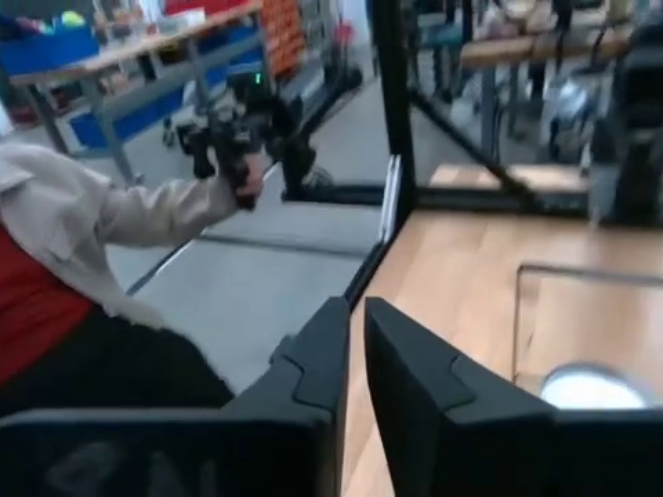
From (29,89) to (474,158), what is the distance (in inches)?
126.74

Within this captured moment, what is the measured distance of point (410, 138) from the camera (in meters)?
0.804

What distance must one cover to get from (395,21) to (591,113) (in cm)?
32.4

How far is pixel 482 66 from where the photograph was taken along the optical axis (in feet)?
5.940

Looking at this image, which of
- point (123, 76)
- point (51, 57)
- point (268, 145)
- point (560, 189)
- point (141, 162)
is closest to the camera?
point (560, 189)

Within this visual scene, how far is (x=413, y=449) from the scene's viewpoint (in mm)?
76

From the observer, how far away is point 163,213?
2.352 feet

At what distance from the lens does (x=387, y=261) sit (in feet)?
2.430

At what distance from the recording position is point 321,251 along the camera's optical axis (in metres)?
2.308

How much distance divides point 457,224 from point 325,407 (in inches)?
30.24

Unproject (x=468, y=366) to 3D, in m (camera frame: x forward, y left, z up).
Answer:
(0.073, -0.022, -0.019)

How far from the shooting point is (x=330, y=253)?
227.8 cm

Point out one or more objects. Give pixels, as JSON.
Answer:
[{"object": "person", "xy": [0, 276]}, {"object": "dark handle", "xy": [236, 131]}]

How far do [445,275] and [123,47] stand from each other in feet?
11.002

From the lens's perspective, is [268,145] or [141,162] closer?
[268,145]

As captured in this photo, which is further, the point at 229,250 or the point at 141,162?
the point at 141,162

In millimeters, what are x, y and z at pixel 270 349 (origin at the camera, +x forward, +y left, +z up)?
(1773, 243, -400)

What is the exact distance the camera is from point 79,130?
10.283 feet
